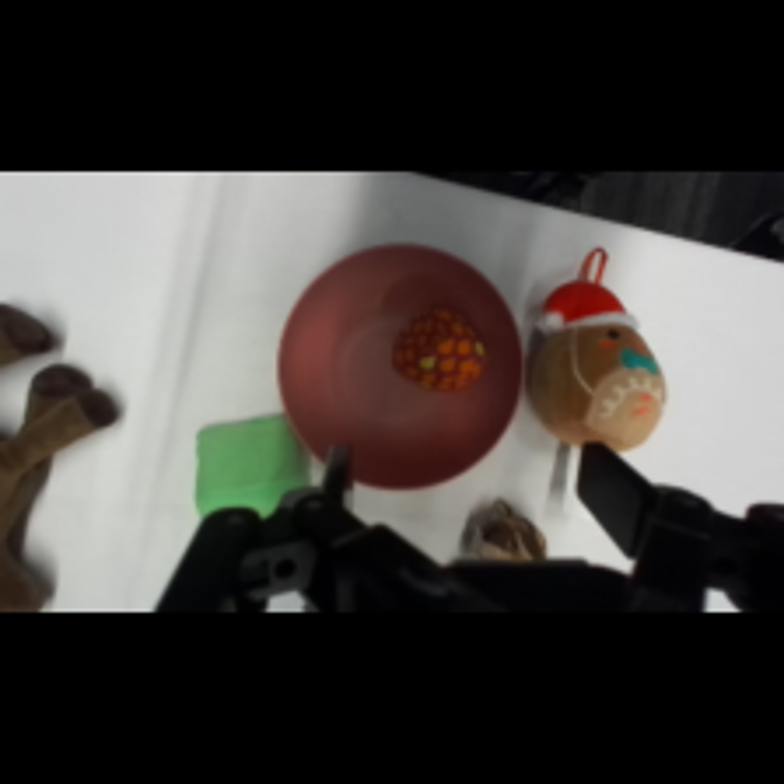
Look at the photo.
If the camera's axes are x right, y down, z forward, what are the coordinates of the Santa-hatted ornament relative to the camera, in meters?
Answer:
0.144, -0.017, 0.299
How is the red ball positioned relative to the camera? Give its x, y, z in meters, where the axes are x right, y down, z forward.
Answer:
0.034, -0.034, 0.310
